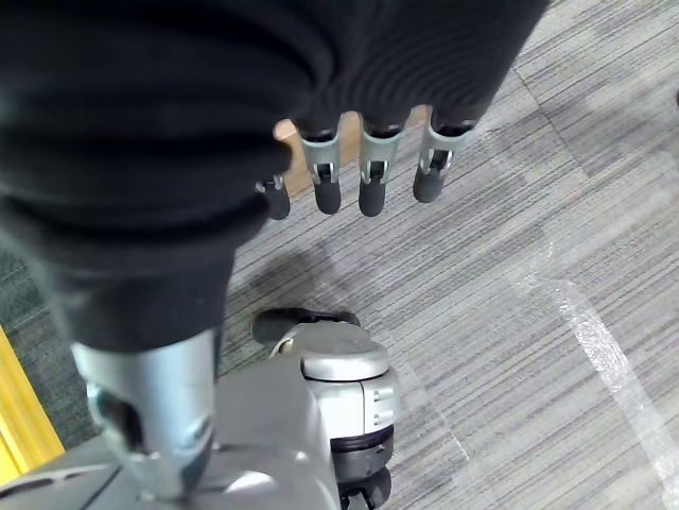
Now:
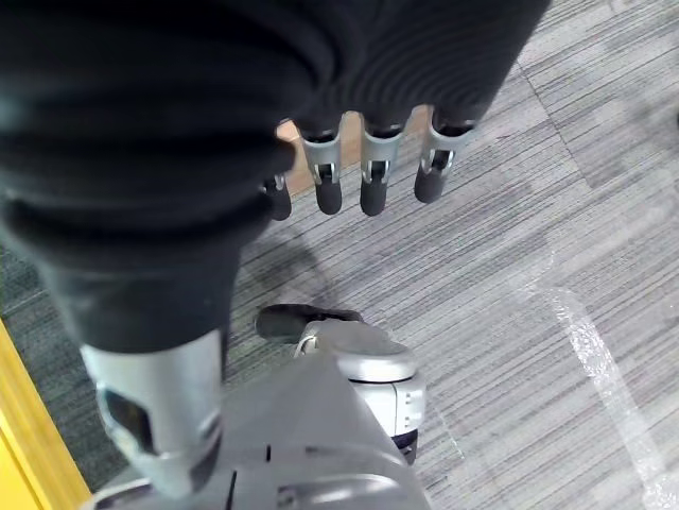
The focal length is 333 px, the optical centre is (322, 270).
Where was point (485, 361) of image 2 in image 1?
[486, 358]
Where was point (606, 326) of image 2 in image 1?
[612, 318]
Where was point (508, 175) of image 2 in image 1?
[500, 168]
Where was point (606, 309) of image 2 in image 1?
[611, 300]
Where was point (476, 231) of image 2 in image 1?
[470, 226]
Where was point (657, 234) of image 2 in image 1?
[662, 219]
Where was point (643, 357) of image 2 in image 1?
[654, 348]
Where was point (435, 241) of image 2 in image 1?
[428, 239]
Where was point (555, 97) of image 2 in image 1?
[545, 86]
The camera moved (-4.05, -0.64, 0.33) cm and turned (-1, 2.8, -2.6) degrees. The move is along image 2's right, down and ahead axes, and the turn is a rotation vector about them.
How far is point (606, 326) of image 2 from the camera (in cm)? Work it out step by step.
In image 1: (612, 318)
Lens distortion: small
Without the rotation = (612, 318) rotated by (1, -2.8, 2.6) degrees = (582, 322)
Parallax in x = 582 - 606 = -24 px
Pixels from centre = 582 - 322 = 260 px
Depth = (focal length × move right - pixels from centre × move ahead) / parallax = (333 × (-4.05) - 260 × 0.33) / (-24) = (-1348.65 - 85.8) / (-24) = -1434.45 / (-24) = 59.8 cm
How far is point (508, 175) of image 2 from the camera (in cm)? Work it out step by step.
In image 1: (500, 168)
Lens distortion: small
Without the rotation = (500, 168) rotated by (1, -2.8, 2.6) degrees = (485, 172)
Parallax in x = 485 - 508 = -23 px
Pixels from centre = 485 - 322 = 163 px
Depth = (focal length × move right - pixels from centre × move ahead) / parallax = (333 × (-4.05) - 163 × 0.33) / (-23) = (-1348.65 - 53.79) / (-23) = -1402.44 / (-23) = 61.0 cm
